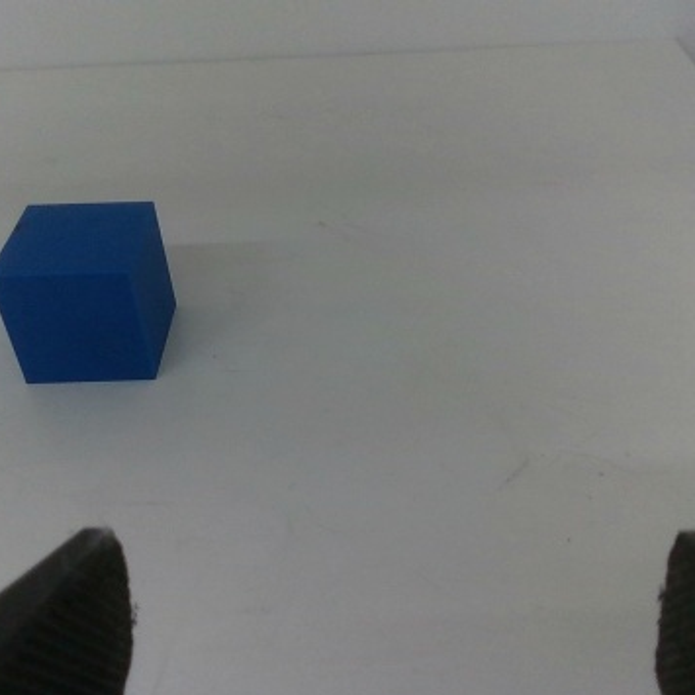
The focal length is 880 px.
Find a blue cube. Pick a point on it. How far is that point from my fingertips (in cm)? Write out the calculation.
Where the fingertips would meet: at (400, 586), depth ≈ 11.9 cm
Blue cube: at (81, 292), depth ≈ 32.1 cm
Ahead = object depth − fingertip depth = 32.1 − 11.9 = 20.2 cm
Right of the fingertips ≈ -10.4 cm
Down from the fingertips ≈ -5.3 cm
Straight-line distance = √(ahead² + right² + down²) = √(20.2² + (-10.4)² + (-5.3)²) = 23.3 cm
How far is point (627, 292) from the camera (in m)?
0.38
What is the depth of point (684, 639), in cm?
11.0
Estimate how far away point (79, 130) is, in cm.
52.7
